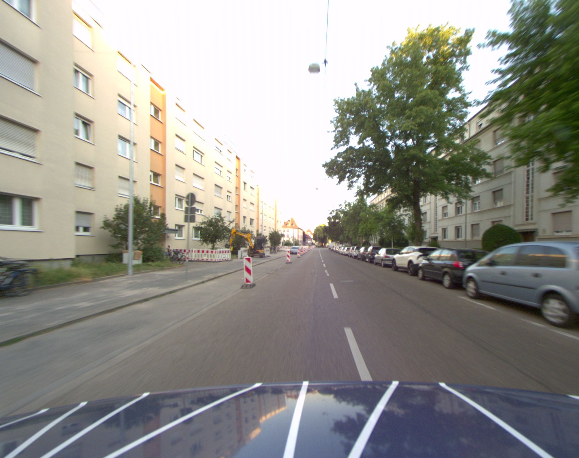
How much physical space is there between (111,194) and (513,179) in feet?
105

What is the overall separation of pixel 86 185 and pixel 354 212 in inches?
1500

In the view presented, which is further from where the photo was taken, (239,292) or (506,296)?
(239,292)

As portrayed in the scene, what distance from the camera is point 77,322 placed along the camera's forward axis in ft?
19.4

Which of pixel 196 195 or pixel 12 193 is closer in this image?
pixel 12 193

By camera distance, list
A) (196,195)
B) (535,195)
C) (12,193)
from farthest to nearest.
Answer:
(196,195) > (535,195) > (12,193)

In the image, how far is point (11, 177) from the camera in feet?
35.3

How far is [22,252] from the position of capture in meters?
10.9

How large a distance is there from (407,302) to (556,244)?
64.0 ft

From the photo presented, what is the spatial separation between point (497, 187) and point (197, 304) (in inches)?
1155

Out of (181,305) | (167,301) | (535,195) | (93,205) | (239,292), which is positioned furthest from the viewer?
(535,195)

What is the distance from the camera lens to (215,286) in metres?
11.4

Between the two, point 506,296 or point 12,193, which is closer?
point 506,296

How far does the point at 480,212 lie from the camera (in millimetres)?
27577

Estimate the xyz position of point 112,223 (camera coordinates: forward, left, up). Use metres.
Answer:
(18.26, 11.50, 0.30)

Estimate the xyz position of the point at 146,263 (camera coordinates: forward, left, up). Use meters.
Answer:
(17.37, 9.04, -2.25)

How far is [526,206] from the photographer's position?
21797mm

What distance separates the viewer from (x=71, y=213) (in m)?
12.9

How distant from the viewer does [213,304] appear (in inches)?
312

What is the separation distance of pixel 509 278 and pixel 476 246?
2734 cm

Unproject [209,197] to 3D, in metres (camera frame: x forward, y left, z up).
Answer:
(31.58, 9.10, 3.52)

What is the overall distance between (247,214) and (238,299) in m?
36.9

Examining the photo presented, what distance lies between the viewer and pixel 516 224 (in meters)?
22.4
